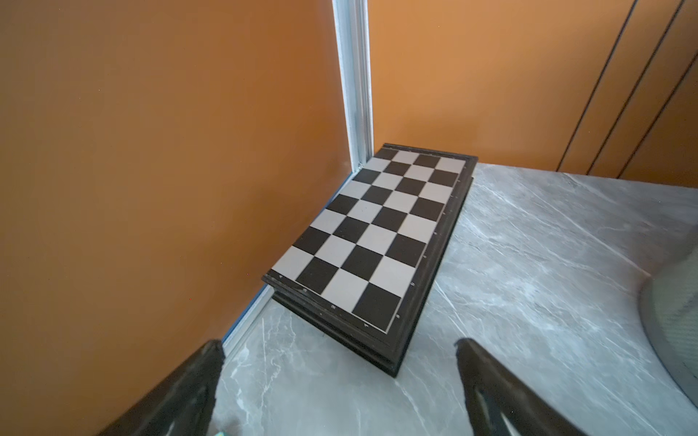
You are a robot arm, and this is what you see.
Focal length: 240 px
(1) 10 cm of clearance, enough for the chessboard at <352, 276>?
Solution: No.
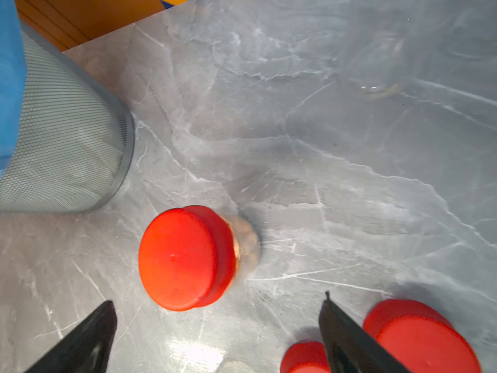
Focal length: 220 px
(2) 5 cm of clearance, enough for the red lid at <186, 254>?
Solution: No.
